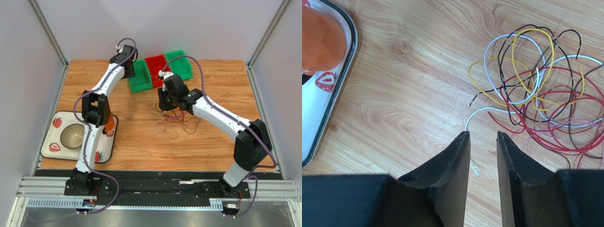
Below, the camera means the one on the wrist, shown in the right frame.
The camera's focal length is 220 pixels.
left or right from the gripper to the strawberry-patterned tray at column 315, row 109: Left.
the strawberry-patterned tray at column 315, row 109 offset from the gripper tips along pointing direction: 14 cm.
